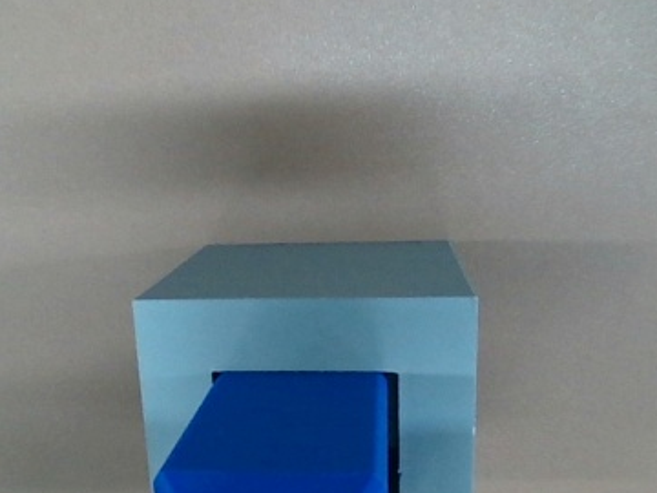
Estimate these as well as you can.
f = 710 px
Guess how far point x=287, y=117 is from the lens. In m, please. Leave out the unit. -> 0.254
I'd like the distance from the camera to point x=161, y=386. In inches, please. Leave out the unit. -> 7.6
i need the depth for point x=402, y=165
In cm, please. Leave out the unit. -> 25.4
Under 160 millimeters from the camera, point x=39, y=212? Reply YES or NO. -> NO
